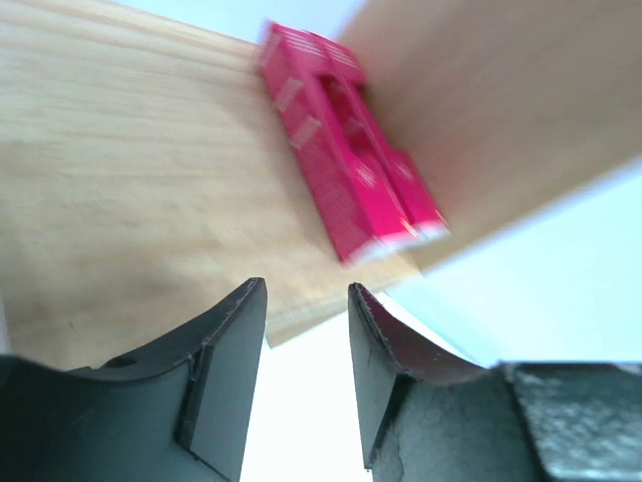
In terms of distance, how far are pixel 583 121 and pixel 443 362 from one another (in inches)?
7.59

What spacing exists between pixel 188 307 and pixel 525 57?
0.22 m

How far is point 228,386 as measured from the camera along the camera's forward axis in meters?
0.09

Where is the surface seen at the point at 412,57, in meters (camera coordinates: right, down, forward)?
(0.064, -0.129, 0.269)

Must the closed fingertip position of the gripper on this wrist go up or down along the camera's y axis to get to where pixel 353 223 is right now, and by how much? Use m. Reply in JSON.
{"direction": "up", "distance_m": 0.030}

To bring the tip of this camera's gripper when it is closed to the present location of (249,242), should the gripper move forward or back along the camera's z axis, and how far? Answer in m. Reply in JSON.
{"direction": "forward", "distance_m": 0.053}

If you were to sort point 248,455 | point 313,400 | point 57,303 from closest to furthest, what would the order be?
point 57,303
point 248,455
point 313,400

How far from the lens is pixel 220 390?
0.09 meters

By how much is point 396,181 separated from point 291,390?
274 millimetres

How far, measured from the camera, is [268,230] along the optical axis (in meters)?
0.21

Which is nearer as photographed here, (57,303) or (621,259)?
(57,303)

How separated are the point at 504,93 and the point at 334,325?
1.127 ft

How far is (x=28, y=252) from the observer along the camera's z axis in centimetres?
14.0

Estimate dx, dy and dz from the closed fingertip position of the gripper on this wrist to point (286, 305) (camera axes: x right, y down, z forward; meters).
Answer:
(-0.011, 0.013, 0.050)

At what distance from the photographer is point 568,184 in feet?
0.70

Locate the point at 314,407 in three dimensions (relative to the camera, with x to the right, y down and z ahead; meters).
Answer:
(-0.005, 0.177, 0.431)

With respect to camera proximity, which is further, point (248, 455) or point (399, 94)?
point (248, 455)

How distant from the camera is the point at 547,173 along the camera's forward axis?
0.718 ft

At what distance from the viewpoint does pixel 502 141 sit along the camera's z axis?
23.4 cm

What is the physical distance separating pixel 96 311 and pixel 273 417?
29.5cm

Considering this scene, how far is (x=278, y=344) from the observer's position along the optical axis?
42.6cm

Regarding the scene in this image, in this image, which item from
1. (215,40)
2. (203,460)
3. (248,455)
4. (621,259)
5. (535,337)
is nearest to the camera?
(203,460)

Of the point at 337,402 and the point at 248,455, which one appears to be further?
the point at 337,402

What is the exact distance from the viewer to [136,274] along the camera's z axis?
0.16 meters

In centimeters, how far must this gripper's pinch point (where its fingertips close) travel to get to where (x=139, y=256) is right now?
7.3

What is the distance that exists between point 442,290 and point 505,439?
59.9 cm

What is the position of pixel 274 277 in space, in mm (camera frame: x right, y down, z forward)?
(-23, 16, 202)
